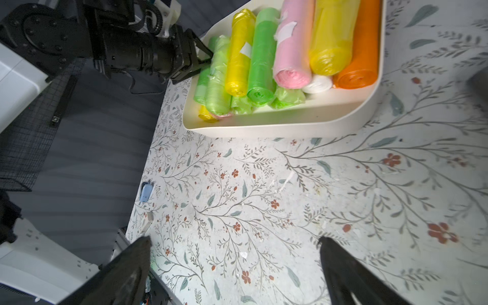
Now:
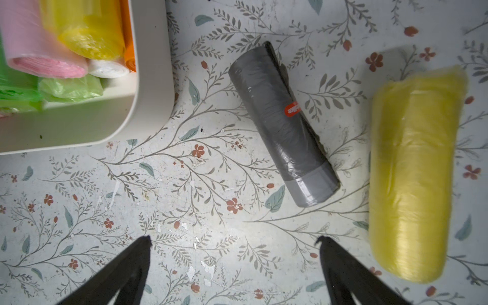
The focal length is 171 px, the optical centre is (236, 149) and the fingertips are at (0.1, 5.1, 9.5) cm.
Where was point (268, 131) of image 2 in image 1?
out of view
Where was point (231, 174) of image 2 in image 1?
[442, 193]
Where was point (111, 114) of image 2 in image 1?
[304, 119]
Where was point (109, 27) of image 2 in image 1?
[348, 48]
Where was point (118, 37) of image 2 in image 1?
[349, 56]
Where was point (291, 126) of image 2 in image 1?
out of view
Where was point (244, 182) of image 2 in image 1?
[465, 208]
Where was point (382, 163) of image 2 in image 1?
out of view
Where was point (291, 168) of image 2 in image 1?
out of view
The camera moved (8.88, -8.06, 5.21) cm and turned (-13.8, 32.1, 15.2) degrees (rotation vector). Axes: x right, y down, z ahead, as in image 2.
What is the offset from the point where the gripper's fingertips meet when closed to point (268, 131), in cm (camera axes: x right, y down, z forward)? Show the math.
Same point in image 1: out of view, so can't triangulate
Depth ≈ 16.3 cm
Right of the camera = (x - centre x) · depth / focal length = (268 - 236) · 16.3 / 171 = 3.1 cm
Down from the camera = (y - centre y) · depth / focal length = (131 - 149) · 16.3 / 171 = -1.7 cm
From the fingertips = (right, down, depth) - fingertips = (3.1, -1.7, 16.3) - (0.1, 5.1, 9.5) = (3.0, -6.8, 6.8) cm
Between the fingers? no
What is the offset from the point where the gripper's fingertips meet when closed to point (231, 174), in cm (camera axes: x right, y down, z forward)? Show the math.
Same point in image 1: (442, 193)
Lens distortion: small
Corrected for the turn = (442, 193) rotated by (13.8, -32.1, -15.2) degrees = (291, 116)
Parallax in x = 291 - 231 = 60 px
Pixels from centre = 291 - 236 = 55 px
Depth = (focal length · move right - pixels from centre · move ahead) / parallax = (171 · 8.88 - 55 · 5.21) / 60 = (1518.48 - 286.55) / 60 = 1231.93 / 60 = 20.5 cm
Right of the camera ≈ -0.5 cm
Down from the camera ≈ 2.7 cm
From the fingertips = (right, down, depth) - fingertips = (-0.5, 2.7, 20.5) - (0.1, 5.1, 9.5) = (-0.6, -2.4, 11.0) cm
Between the fingers? no
